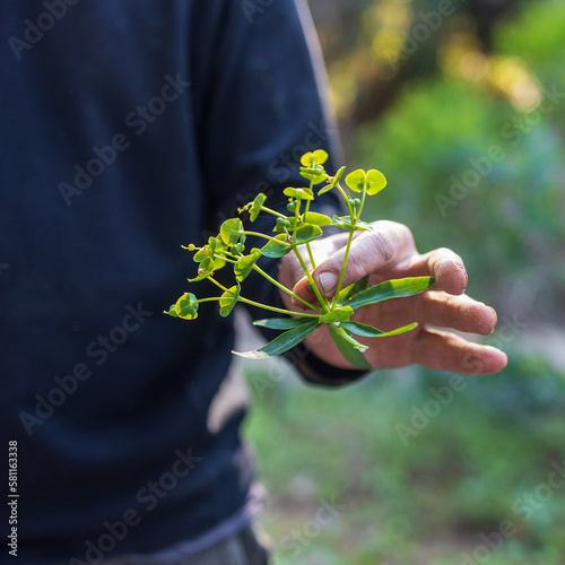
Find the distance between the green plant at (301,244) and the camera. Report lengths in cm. approximately 71.1 cm
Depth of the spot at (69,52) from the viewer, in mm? approximately 881 mm
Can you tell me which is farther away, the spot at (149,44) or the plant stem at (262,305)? the spot at (149,44)
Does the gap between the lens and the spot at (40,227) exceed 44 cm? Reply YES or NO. YES
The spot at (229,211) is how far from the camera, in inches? approximately 36.5 in
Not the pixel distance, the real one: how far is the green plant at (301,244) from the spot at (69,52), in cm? approximately 29.7 cm
